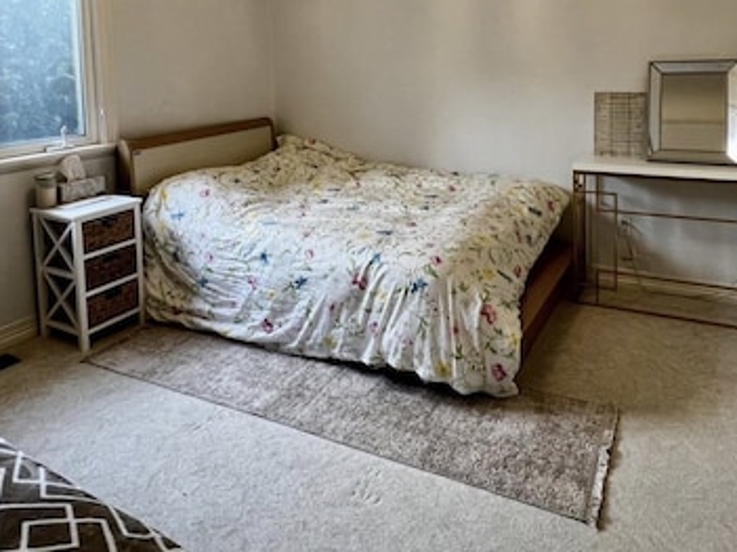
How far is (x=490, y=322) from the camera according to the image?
110 inches

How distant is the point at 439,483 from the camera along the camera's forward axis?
2.37 m

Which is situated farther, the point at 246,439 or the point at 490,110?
the point at 490,110

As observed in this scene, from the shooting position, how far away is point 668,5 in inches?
149

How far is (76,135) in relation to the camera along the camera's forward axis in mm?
3876

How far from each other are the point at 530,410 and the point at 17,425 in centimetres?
195

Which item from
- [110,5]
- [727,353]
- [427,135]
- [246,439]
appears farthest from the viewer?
[427,135]

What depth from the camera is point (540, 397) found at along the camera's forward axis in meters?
2.90

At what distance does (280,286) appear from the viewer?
10.9 feet

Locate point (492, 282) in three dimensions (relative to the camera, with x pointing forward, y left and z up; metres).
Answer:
(2.94, -0.50, -0.02)

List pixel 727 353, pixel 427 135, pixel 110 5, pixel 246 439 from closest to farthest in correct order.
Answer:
pixel 246 439, pixel 727 353, pixel 110 5, pixel 427 135

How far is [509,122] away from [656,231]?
3.52ft

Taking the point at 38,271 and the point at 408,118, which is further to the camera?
the point at 408,118

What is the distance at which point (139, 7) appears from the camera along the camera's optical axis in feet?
13.2

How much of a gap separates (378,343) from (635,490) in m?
1.17

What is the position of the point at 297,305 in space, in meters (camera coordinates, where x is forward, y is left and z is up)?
(3.30, 0.32, -0.13)

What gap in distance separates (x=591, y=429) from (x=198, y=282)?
6.61 ft

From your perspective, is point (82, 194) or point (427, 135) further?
point (427, 135)

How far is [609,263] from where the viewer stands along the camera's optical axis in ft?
14.0

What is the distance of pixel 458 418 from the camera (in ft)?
9.08

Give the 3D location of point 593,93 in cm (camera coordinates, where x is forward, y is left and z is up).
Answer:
(408, -128, 104)

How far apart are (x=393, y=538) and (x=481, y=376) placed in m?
0.89

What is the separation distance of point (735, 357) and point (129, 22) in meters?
3.52
